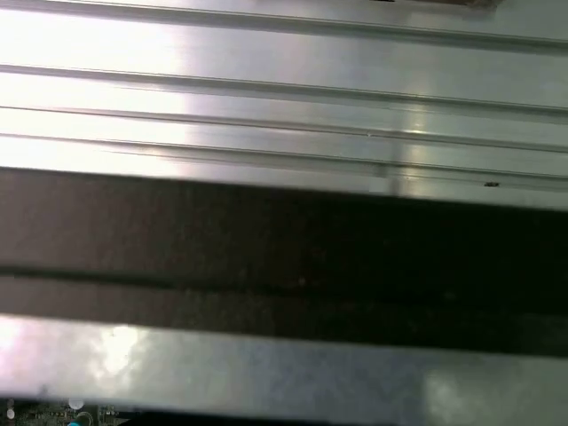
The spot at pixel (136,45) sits 8.0 inches from the camera.
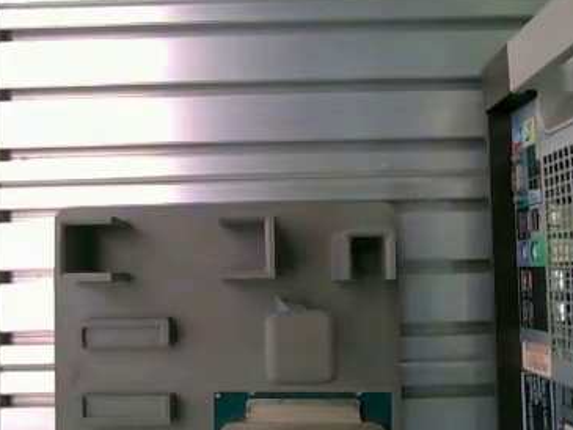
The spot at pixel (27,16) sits 16.2 inches from the camera.
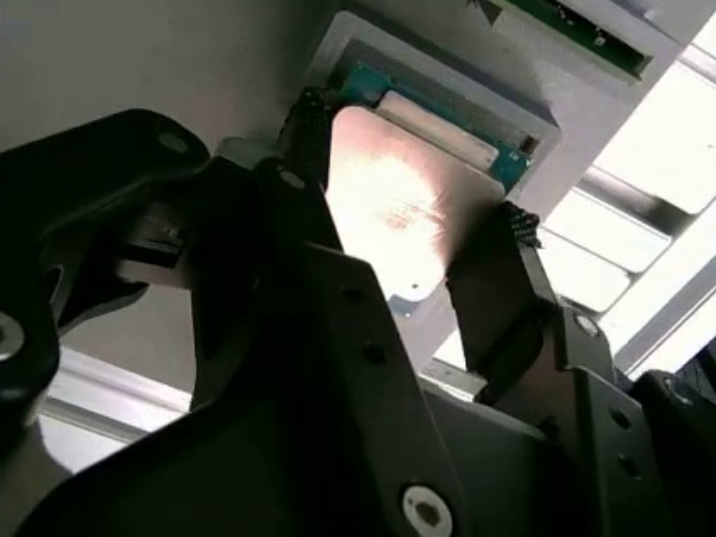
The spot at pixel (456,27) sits 5.8 inches from the camera.
